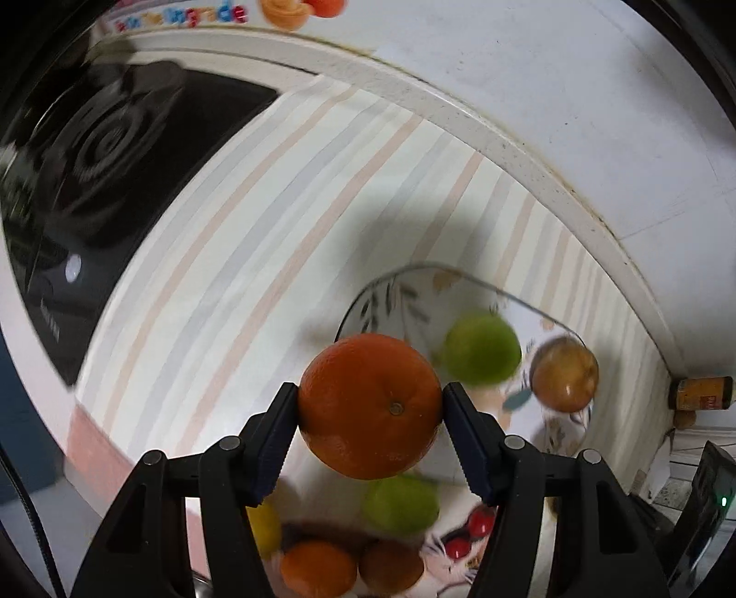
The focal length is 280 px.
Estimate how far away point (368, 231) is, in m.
0.233
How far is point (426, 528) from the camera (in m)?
0.165
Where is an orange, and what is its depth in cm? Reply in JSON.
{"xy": [369, 393], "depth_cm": 9.5}
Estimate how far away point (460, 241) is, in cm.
24.8
